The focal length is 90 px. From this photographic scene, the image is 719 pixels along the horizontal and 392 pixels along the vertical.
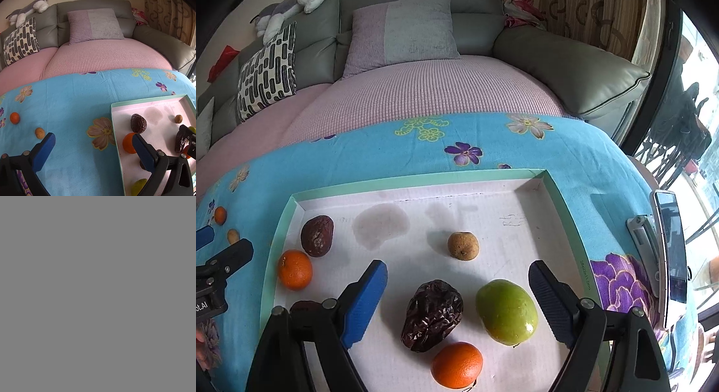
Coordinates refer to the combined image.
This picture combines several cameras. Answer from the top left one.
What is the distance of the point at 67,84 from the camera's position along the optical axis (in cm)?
27.0

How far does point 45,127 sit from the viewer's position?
18.5 cm

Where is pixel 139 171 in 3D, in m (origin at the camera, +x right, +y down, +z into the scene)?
(0.082, 0.135, 0.119)

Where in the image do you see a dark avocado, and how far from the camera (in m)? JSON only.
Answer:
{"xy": [138, 123], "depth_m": 0.156}

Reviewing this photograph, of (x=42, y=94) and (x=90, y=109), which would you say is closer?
(x=90, y=109)

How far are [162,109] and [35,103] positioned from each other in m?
0.362

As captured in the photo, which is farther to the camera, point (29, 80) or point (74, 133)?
point (29, 80)

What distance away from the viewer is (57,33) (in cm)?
63.8

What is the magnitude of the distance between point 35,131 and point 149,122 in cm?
26.1

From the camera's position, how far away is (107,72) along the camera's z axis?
0.311m

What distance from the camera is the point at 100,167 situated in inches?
5.25

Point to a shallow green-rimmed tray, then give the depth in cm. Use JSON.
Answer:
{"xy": [148, 101], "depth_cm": 20.3}

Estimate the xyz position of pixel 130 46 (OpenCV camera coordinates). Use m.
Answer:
(0.199, -0.310, 0.471)

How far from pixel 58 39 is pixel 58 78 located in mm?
641

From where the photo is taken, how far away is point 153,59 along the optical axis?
0.394 meters

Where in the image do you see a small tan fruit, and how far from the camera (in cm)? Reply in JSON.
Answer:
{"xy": [40, 132], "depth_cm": 16.0}

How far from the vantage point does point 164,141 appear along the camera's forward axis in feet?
0.501

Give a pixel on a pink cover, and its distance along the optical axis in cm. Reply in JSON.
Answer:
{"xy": [106, 55], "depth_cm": 38.8}

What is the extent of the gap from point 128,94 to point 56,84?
0.707 feet

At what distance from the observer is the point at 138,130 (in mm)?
155
